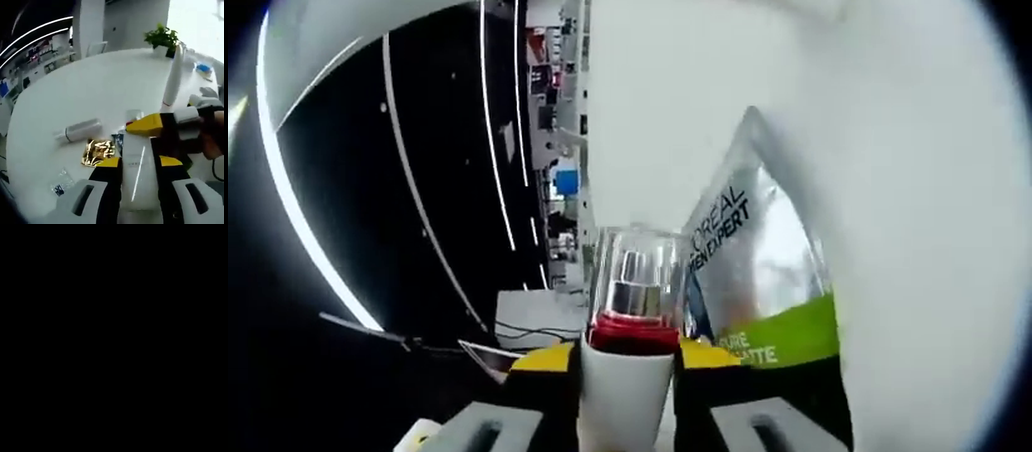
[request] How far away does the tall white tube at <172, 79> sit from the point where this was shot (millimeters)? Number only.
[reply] 172
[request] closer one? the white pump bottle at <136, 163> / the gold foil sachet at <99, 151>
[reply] white pump bottle
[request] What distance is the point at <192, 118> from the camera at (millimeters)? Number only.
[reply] 88
